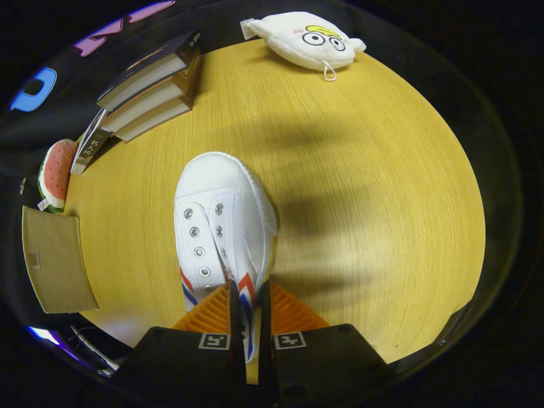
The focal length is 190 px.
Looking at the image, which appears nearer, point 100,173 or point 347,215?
point 347,215

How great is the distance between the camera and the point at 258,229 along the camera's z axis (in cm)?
13.7

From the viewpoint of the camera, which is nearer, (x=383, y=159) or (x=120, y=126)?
(x=383, y=159)

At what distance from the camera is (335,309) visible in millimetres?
138

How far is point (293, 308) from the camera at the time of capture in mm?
97

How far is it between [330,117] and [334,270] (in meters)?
0.181

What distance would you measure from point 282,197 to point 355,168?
0.258 ft

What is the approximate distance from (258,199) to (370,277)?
0.129 m

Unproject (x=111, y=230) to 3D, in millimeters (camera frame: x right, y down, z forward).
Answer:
(-282, 52, 235)

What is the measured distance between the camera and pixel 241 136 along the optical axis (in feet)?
0.669

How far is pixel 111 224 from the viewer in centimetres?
23.7

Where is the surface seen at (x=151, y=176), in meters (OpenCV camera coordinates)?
(-0.176, -0.049, 0.230)

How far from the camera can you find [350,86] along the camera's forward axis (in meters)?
0.187

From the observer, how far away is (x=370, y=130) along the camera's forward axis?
6.63 inches

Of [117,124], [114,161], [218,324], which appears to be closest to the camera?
[218,324]

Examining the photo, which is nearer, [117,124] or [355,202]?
[355,202]

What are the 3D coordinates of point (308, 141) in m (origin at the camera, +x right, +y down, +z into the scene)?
(0.039, -0.074, 0.182)

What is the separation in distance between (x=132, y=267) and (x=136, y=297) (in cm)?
5.8

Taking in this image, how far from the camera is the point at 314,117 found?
18.7 centimetres

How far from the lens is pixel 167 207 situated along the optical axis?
0.208m

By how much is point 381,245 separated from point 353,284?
48mm

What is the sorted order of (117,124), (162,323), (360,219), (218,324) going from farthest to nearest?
(117,124), (162,323), (360,219), (218,324)

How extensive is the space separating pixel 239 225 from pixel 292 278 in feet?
0.249
